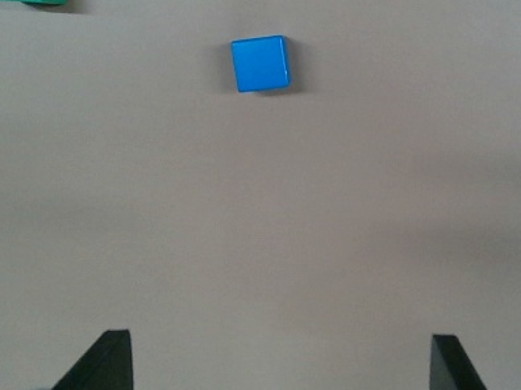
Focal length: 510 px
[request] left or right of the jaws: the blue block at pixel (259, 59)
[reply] Left
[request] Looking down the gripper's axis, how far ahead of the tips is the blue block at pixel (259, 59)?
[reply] 34.0cm
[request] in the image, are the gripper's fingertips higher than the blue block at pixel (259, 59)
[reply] No
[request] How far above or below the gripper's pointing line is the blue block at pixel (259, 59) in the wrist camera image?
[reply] Up 11.8cm
